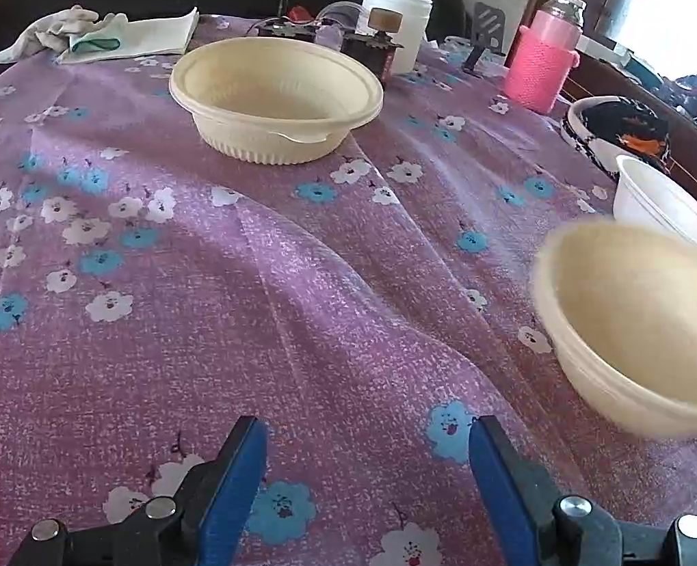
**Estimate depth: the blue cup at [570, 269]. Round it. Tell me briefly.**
The camera can't see the blue cup from here.

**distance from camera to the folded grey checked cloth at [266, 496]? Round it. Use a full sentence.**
The camera can't see the folded grey checked cloth from here.

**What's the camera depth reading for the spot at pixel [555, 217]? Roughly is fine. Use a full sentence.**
From the viewpoint of this photo, the spot at pixel [555, 217] is 307 millimetres away.

